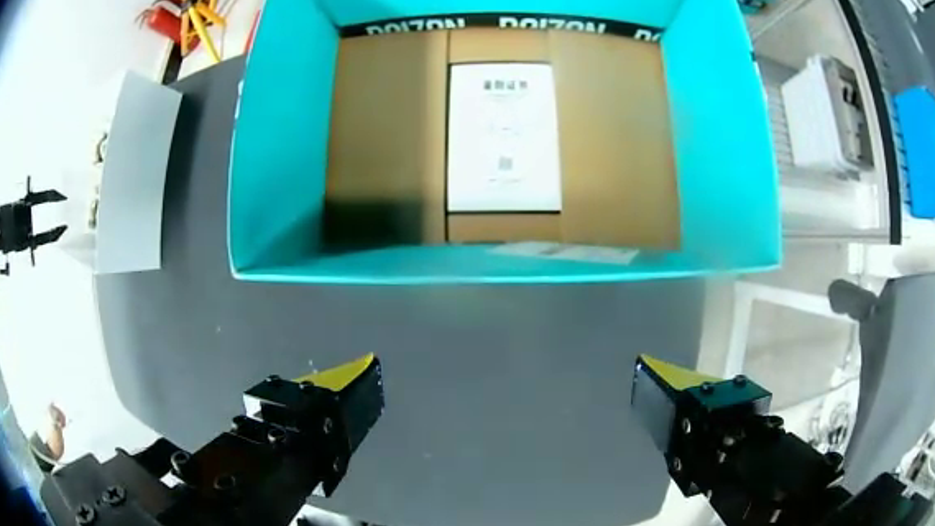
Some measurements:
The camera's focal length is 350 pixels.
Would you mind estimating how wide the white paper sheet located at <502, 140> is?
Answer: 11.4 cm.
